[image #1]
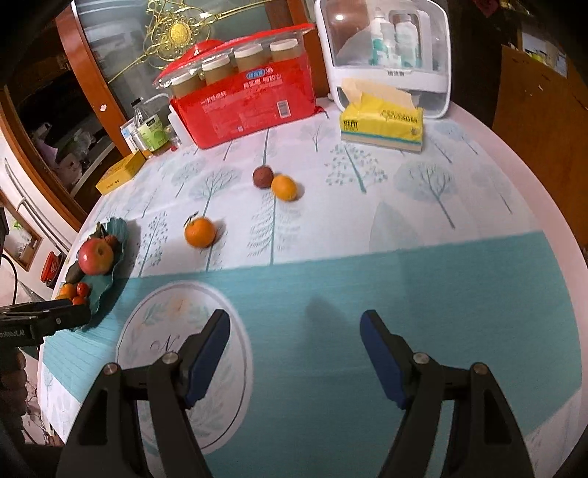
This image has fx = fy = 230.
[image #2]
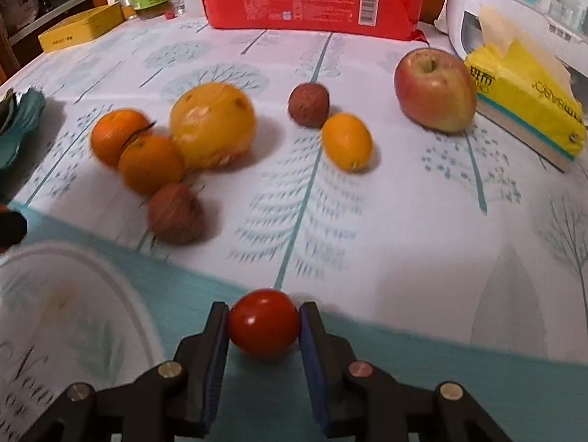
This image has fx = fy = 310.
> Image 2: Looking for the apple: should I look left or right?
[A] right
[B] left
A
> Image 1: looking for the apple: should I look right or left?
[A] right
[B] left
B
